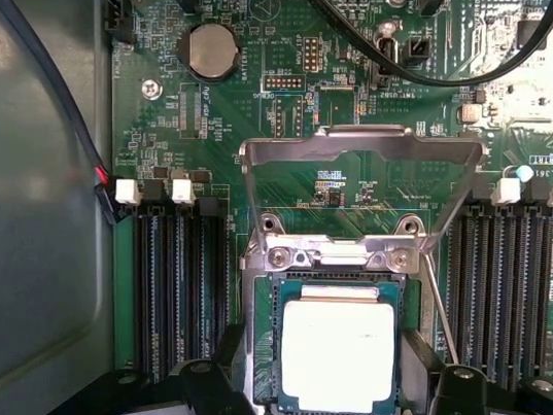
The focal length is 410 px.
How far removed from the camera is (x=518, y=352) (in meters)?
0.15

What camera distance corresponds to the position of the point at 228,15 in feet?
0.53

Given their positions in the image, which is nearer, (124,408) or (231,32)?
(124,408)

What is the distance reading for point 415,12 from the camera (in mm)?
157

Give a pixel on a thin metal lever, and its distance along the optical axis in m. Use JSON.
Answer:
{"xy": [439, 302], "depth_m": 0.149}

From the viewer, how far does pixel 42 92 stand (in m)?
0.13

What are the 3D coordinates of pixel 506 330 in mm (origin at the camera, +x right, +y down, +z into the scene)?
(90, 48, 153)

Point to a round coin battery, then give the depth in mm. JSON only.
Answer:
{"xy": [211, 48], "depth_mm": 157}

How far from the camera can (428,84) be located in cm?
14.5

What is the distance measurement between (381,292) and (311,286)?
0.03 m

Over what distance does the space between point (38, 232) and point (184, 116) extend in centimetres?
6.9

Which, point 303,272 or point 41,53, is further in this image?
point 303,272

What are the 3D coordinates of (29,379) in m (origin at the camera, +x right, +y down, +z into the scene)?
(-0.074, 0.051, 0.120)

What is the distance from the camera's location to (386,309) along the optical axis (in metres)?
0.15

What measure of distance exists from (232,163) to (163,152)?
0.092 feet

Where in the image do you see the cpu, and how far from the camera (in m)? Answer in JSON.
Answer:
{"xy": [337, 357], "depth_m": 0.153}

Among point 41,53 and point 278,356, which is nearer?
point 41,53

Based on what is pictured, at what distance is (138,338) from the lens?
0.537ft

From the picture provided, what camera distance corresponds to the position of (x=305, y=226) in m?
0.16

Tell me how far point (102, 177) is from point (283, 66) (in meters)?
0.08
